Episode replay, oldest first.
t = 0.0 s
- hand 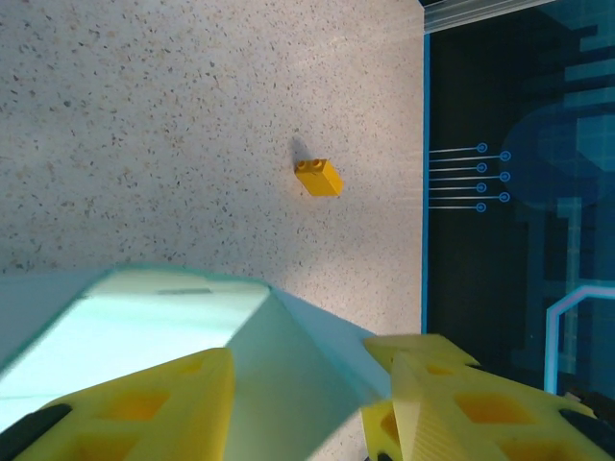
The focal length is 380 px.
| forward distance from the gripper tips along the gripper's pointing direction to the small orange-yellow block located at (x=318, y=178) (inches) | 10.6 |
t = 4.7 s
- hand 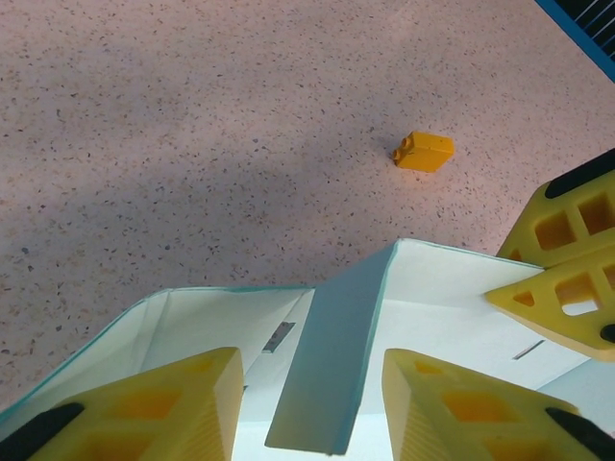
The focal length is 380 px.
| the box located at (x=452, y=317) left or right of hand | right |
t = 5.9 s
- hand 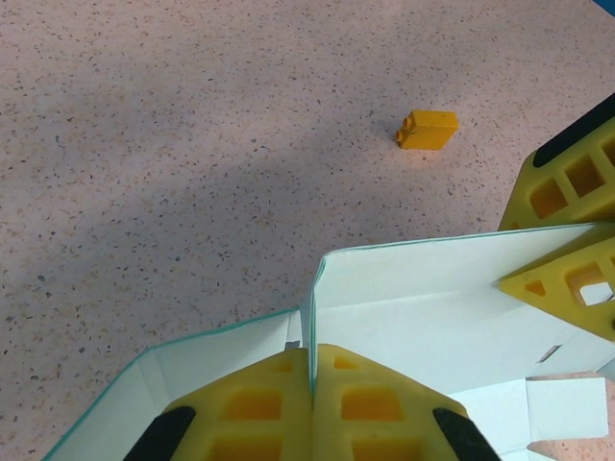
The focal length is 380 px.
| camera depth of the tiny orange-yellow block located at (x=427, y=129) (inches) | 11.7 |
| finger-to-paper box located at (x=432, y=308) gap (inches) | 2.2 |
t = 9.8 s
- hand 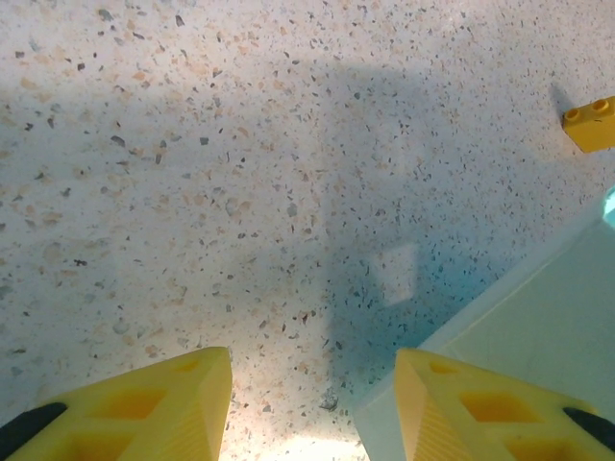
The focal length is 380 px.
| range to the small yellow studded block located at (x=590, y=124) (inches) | 10.3 |
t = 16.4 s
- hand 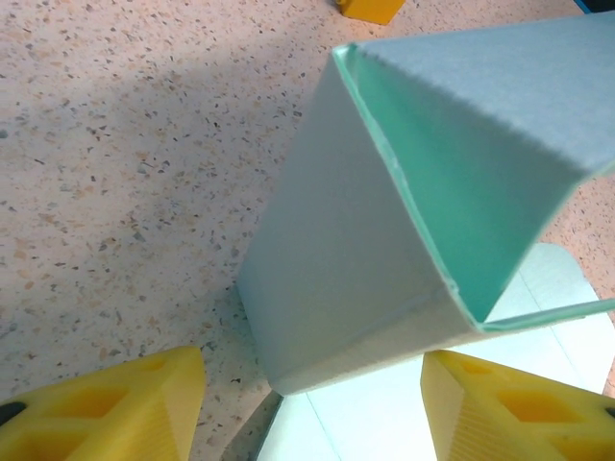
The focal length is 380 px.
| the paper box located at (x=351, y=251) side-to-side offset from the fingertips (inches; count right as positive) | +0.3 |
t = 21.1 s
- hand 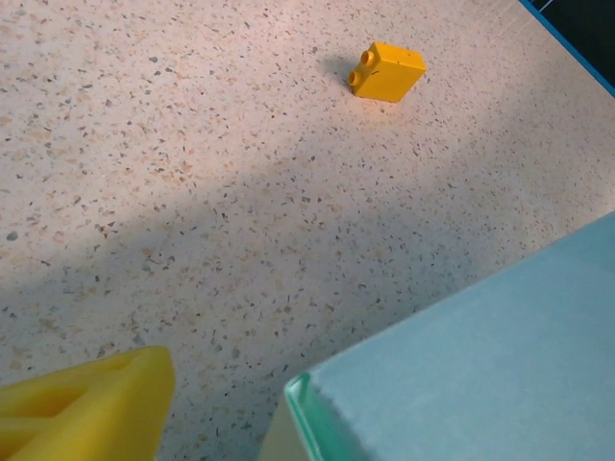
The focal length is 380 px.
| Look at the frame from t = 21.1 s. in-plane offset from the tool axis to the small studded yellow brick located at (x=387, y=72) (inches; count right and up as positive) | +1.8, +2.2 |
